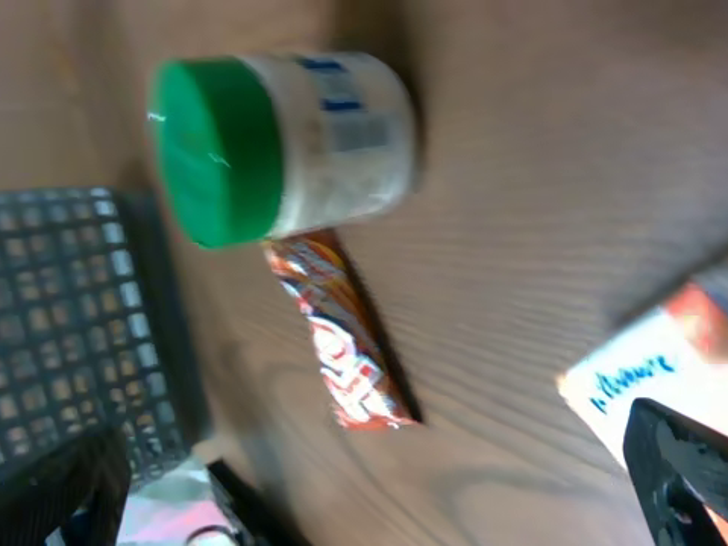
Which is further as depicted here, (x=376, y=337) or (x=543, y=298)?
(x=376, y=337)

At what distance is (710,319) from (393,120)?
0.12 metres

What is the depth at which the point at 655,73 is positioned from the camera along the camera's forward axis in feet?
0.40

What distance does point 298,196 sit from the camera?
167 millimetres

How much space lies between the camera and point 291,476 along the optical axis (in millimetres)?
430

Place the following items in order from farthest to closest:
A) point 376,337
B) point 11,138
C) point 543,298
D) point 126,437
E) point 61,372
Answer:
point 11,138 > point 126,437 > point 61,372 > point 376,337 > point 543,298

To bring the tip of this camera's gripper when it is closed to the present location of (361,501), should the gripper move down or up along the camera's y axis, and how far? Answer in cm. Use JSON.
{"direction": "down", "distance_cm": 11.7}

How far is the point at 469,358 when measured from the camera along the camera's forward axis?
20.5cm

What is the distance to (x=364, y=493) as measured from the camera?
1.047ft

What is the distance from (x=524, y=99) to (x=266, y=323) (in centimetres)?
27.7

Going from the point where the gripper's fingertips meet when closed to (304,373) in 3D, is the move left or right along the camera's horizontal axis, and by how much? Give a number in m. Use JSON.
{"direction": "left", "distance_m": 0.042}

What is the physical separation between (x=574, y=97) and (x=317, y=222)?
95 mm

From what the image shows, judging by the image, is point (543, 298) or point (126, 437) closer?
point (543, 298)

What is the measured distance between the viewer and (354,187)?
179 millimetres

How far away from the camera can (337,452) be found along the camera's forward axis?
1.111 ft

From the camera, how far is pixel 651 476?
0.09 metres

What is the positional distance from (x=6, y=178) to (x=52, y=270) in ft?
1.32

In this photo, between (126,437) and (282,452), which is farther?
(126,437)

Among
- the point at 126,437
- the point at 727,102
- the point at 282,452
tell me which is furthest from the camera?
the point at 126,437

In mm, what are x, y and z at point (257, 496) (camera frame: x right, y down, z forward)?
(-118, 247, 543)

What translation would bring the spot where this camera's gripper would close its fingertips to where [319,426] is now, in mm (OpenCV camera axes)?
(-32, 75, 257)

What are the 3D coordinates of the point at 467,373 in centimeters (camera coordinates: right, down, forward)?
(4.4, 4.3, 20.9)

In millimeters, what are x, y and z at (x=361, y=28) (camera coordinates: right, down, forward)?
(-1, -103, 206)

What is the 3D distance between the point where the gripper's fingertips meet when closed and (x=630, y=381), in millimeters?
74

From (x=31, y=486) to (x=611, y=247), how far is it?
0.15 meters

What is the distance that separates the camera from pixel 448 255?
0.656 feet

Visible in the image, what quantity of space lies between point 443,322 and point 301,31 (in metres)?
0.16
